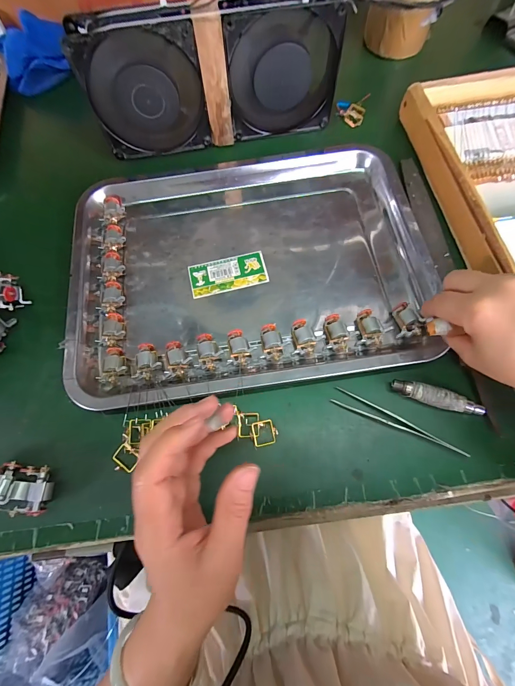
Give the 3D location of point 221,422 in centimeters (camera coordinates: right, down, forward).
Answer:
(-2.4, 5.3, 21.2)

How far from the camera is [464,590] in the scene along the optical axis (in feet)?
2.835

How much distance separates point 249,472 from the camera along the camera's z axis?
0.180 meters

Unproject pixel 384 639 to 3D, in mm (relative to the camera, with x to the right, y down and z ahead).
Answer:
(115, 268, 288)

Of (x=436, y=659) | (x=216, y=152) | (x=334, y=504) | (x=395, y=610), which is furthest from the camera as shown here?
(x=216, y=152)

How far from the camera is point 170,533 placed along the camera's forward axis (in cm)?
16.8

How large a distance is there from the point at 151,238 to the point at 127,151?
126 mm

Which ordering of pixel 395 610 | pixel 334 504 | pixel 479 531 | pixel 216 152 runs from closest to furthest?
pixel 334 504 → pixel 395 610 → pixel 216 152 → pixel 479 531

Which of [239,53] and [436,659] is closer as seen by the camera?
[436,659]

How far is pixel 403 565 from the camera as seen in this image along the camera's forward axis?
0.367m

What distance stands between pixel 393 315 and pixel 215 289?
175 millimetres

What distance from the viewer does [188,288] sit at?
0.329 meters

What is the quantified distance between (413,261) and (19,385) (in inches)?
15.60

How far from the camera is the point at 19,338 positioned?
0.321m

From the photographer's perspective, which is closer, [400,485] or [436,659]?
[400,485]

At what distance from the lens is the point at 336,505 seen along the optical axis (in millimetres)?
252

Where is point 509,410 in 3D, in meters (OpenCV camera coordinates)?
(0.212, 0.057, 0.268)

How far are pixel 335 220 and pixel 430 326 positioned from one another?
164 mm

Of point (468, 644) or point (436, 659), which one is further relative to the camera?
point (468, 644)

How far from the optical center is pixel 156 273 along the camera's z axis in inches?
13.23

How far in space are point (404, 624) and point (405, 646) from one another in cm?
1.7

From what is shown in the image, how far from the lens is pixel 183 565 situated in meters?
0.168

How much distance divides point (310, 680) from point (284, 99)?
0.527m
